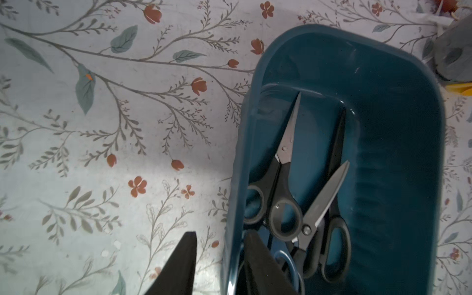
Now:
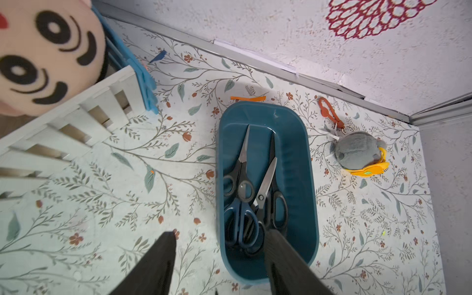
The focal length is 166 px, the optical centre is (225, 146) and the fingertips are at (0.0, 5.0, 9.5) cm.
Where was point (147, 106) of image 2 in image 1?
out of view
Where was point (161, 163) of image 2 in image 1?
[105, 62]
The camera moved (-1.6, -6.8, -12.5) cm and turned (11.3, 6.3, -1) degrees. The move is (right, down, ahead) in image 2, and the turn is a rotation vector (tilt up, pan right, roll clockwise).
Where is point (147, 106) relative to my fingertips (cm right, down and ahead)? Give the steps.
Same point in image 1: out of view, so can't triangulate
Depth ≈ 26.5 cm
Right of the camera ≈ -12.4 cm
Down from the camera ≈ -5.9 cm
From the fingertips = (right, down, depth) - fingertips = (-12.4, -5.9, 26.5) - (0.0, 5.0, 9.5) = (-12.4, -10.9, 17.0) cm
Between the fingers? no
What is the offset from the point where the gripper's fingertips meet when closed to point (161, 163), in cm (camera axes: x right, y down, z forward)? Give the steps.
Same point in image 1: (105, 62)
Lens distortion: small
Corrected for the turn = (105, 62) rotated by (-11.3, -6.3, 1) degrees = (87, 92)
Parallax in x = 87 - 161 = -74 px
Pixels from centre = 87 - 225 = -138 px
Depth = (focal length × move right - pixels from centre × move ahead) / parallax = (166 × (-1.6) - (-138) × (-12.5)) / (-74) = (-265.6 - 1725) / (-74) = -1990.6 / (-74) = 26.9 cm
Right of the camera = (x - centre x) × depth / focal length = (161 - 225) × 26.9 / 166 = -10.4 cm
Down from the camera = (y - centre y) × depth / focal length = (163 - 146) × 26.9 / 166 = 2.8 cm
From the fingertips = (right, down, depth) - fingertips = (-10.4, 2.8, 26.9) - (0.0, 5.0, 9.5) = (-10.4, -2.2, 17.4) cm
Between the fingers? no
